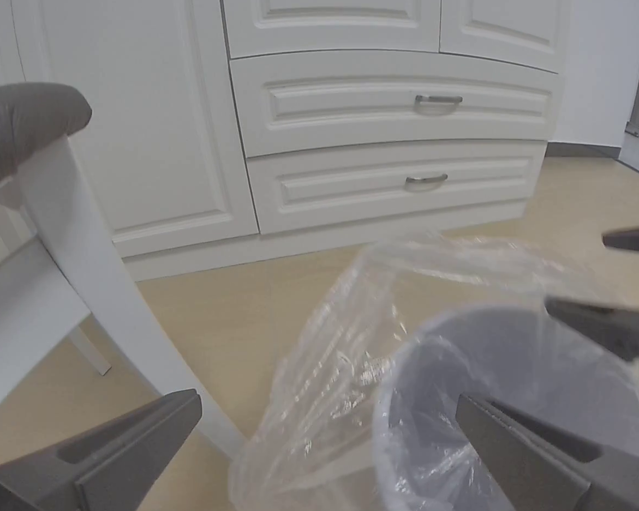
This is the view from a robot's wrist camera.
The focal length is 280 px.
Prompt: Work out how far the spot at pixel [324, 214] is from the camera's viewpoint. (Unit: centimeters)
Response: 64.0 centimetres.

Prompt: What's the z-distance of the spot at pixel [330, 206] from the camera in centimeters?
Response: 63.2 centimetres.

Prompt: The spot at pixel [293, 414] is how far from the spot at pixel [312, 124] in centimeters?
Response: 49.7 centimetres.

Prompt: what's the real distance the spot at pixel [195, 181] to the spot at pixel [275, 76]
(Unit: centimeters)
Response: 25.4 centimetres.

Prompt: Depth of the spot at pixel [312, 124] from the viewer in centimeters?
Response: 50.3 centimetres.

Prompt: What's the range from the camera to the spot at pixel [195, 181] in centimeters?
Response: 53.1 centimetres.

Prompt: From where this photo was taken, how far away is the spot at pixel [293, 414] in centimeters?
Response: 38.1 centimetres.

